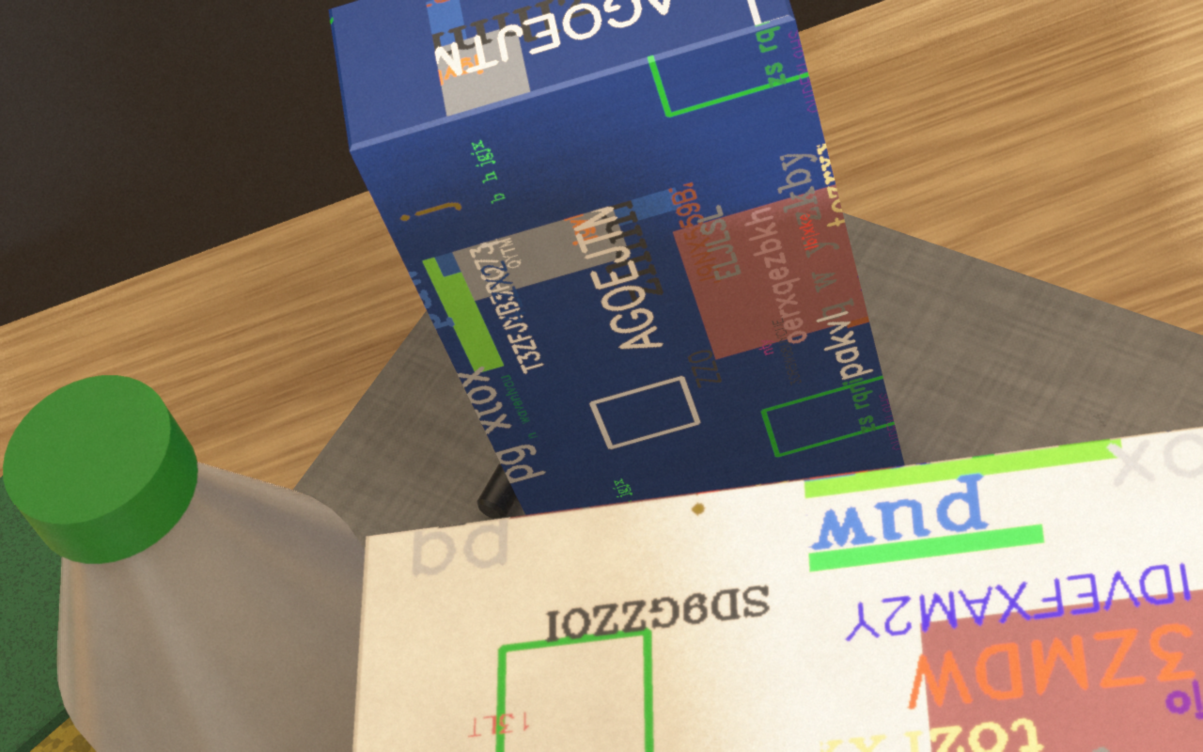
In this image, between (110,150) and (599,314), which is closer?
(599,314)

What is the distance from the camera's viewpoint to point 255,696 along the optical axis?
440 mm

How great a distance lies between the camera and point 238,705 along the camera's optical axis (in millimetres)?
440

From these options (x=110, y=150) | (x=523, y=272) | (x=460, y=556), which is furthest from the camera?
(x=110, y=150)

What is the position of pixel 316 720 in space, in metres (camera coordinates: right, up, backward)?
(-0.052, -0.062, -0.447)

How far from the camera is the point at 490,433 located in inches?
21.48

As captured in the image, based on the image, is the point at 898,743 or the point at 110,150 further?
the point at 110,150

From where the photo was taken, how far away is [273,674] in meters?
0.44

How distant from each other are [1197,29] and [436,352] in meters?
0.23

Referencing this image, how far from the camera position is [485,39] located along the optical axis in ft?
1.56

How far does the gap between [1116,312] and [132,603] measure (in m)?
0.29

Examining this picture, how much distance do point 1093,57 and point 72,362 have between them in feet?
0.97

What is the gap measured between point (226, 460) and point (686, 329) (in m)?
0.19

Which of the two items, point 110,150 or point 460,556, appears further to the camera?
point 110,150

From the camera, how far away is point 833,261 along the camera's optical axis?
1.704ft

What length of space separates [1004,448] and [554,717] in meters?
0.31

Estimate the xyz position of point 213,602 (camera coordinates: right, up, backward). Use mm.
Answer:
(-68, -39, -431)

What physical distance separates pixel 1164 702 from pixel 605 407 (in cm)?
25.5

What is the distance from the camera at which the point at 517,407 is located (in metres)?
0.54

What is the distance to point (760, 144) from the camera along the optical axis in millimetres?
487

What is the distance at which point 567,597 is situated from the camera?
0.33 metres

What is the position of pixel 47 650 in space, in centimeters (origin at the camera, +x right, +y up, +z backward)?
(-13.7, -6.8, -61.2)

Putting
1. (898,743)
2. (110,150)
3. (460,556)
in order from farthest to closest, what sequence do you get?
(110,150)
(460,556)
(898,743)
